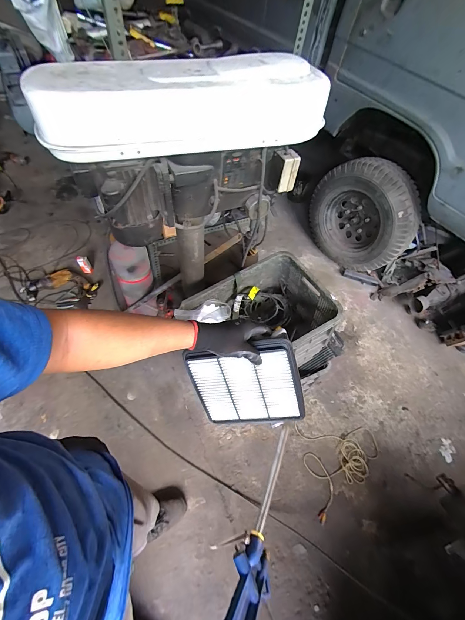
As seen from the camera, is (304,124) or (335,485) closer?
(304,124)

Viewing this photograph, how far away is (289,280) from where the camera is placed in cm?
116.9

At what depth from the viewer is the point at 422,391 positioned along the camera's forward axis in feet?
4.819

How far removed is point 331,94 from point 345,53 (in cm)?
18.7

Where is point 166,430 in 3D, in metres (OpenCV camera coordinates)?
(-0.309, 0.565, 1.261)

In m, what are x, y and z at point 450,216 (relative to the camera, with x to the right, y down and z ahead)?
(1.016, -0.435, 1.257)

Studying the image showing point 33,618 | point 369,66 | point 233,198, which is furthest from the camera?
point 369,66

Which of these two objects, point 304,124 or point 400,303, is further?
point 400,303

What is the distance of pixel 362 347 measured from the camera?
5.267 feet

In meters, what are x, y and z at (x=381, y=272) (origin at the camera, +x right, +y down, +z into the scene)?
(1.034, -0.261, 1.874)

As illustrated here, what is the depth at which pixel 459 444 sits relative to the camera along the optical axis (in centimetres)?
131.7

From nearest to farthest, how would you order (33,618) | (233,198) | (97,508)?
1. (33,618)
2. (97,508)
3. (233,198)

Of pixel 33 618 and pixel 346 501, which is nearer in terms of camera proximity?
pixel 33 618

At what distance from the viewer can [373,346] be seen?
1.615 meters

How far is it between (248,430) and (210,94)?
1274 mm

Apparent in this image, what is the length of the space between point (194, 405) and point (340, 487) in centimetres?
74.8

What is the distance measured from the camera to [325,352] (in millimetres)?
1190

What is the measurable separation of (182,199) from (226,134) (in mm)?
219

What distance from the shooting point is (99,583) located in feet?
0.955

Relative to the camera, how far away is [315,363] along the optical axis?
1.201m

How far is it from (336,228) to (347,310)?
1.919 feet

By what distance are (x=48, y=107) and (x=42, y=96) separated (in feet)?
0.076

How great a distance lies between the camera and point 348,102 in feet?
4.810
